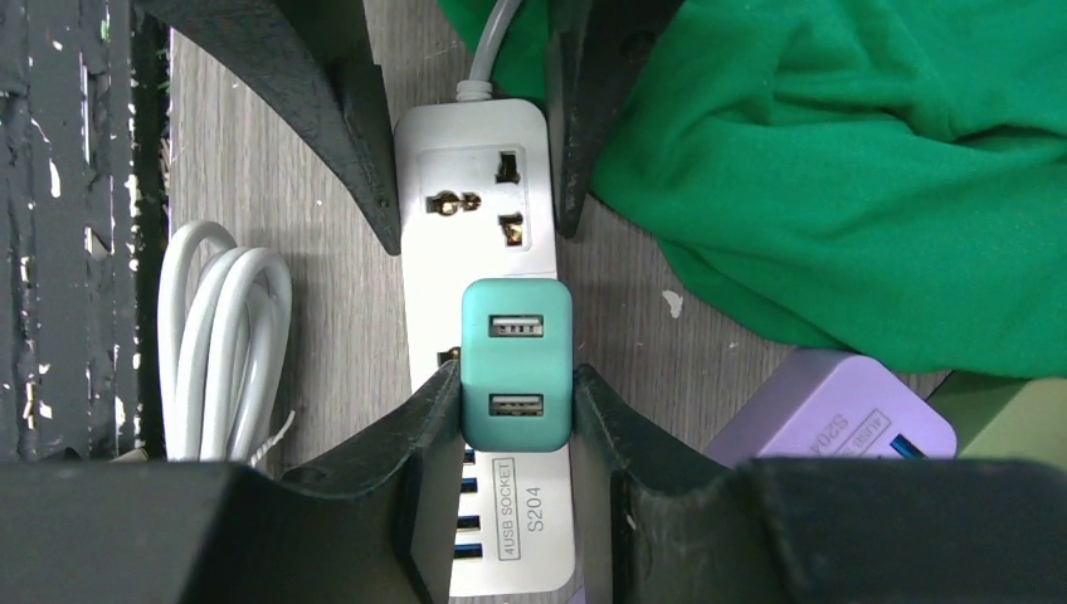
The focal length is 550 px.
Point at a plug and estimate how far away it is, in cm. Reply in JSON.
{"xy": [516, 365], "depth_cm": 12.3}
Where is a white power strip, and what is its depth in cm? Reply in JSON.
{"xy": [472, 145], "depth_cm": 16.9}
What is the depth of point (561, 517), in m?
0.175
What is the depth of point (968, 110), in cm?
15.9
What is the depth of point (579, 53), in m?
0.115
